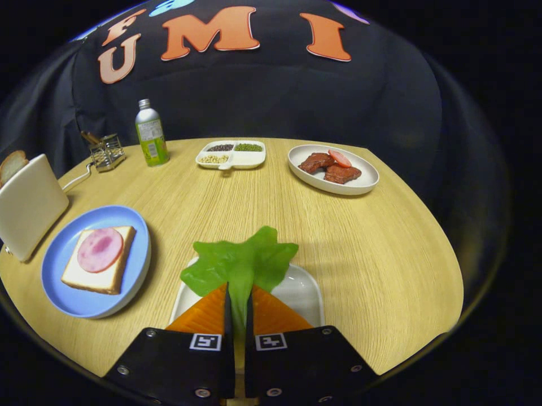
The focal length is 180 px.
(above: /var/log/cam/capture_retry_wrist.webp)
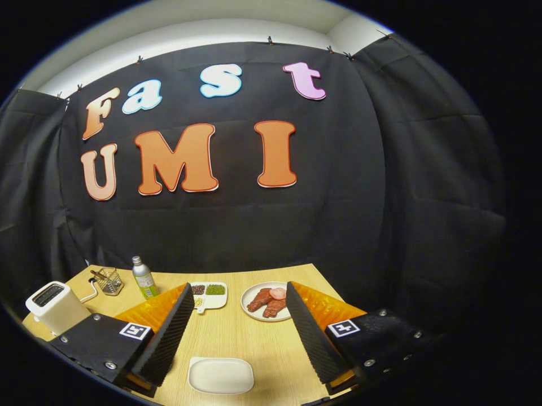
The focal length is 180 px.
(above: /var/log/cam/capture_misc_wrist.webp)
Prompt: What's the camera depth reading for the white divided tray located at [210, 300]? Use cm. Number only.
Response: 47.9

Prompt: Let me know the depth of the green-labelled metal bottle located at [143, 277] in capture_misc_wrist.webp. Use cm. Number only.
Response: 41.7

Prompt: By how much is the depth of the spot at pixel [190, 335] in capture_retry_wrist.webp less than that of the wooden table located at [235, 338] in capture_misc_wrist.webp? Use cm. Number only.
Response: 27.9

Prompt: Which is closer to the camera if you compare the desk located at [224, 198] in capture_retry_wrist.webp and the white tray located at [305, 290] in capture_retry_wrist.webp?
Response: white tray

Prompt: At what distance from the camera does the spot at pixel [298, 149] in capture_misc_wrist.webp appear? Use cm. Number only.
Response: 71.0

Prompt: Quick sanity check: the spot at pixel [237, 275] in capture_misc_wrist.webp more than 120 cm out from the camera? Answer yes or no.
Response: No

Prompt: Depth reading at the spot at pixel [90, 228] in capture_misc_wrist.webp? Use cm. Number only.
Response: 68.4

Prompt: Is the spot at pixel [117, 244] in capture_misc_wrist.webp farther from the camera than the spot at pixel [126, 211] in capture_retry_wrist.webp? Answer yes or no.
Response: Yes

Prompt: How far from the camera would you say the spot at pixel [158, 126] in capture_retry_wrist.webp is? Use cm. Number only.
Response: 33.4

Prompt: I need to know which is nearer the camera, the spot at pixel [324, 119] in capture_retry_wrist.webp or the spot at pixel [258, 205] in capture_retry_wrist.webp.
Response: spot at pixel [258, 205] in capture_retry_wrist.webp

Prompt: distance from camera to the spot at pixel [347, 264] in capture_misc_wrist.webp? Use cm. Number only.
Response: 80.7

